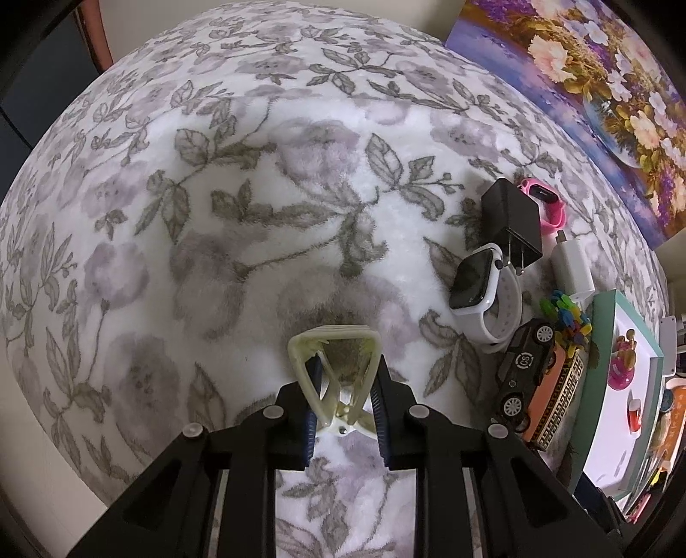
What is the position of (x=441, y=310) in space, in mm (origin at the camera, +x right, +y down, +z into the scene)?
(59, 9, 147)

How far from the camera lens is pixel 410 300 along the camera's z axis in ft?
0.479

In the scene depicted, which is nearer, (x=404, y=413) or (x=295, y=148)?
(x=404, y=413)

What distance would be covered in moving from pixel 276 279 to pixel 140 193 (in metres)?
0.126

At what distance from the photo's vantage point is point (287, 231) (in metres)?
0.145

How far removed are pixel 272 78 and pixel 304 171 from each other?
129 mm

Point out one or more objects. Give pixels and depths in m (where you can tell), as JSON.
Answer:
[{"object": "white smartwatch", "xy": [480, 283], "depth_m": 0.126}, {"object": "flower painting", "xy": [600, 86]}, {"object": "cream plastic clip", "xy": [332, 344]}, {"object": "flowered blanket", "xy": [257, 193], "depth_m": 0.147}]

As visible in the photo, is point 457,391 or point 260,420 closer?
point 260,420

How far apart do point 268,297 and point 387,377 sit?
74 mm

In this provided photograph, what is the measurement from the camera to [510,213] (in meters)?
0.134

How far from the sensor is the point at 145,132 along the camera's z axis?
14.8 cm

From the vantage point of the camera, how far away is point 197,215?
139mm

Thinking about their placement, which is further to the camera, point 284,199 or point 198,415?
point 284,199

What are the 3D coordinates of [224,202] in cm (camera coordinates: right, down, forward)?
(-7.2, -5.7, 14.3)

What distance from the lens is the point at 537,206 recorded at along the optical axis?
0.146m

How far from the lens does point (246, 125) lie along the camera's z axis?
158mm

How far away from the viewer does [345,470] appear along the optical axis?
12.1cm

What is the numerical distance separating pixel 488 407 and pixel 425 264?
0.100m
